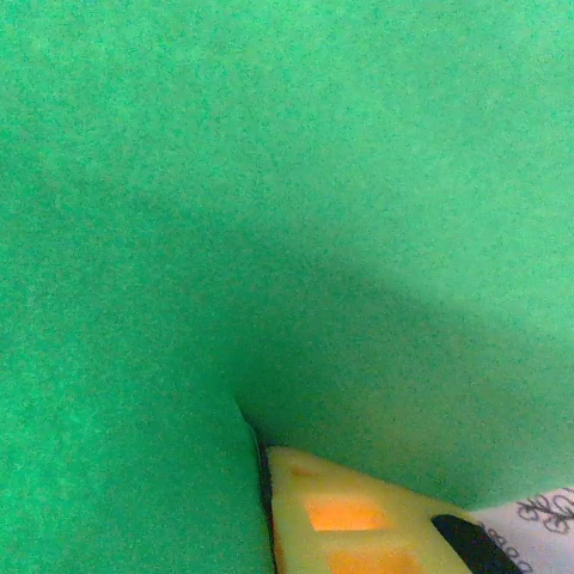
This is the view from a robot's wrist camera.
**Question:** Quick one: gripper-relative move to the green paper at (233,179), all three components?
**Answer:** left 0.4 cm, up 6.0 cm, back 1.7 cm

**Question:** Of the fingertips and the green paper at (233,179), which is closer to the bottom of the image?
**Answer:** the fingertips

